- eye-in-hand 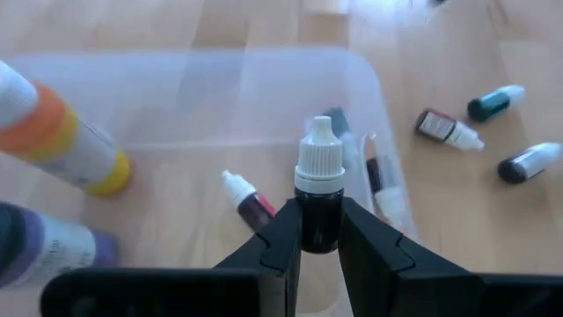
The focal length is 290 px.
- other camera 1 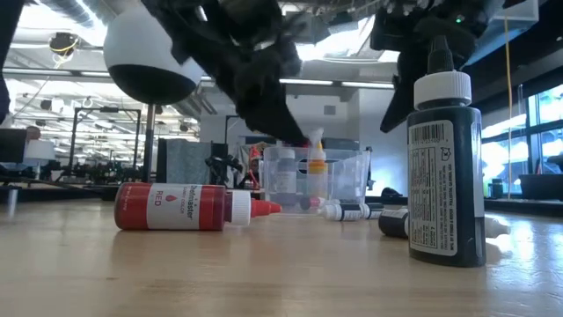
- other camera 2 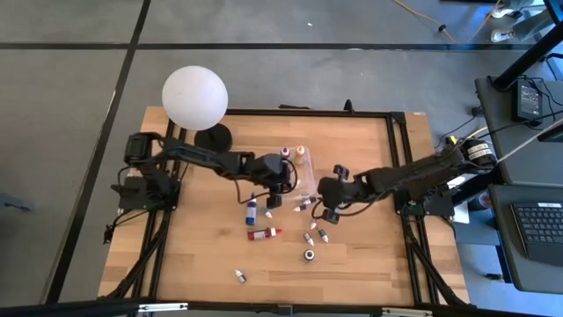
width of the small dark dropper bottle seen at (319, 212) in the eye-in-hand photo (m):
0.016
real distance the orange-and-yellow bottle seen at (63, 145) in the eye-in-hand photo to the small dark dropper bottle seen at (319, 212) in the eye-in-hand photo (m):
0.134
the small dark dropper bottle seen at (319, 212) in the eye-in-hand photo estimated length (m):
0.046
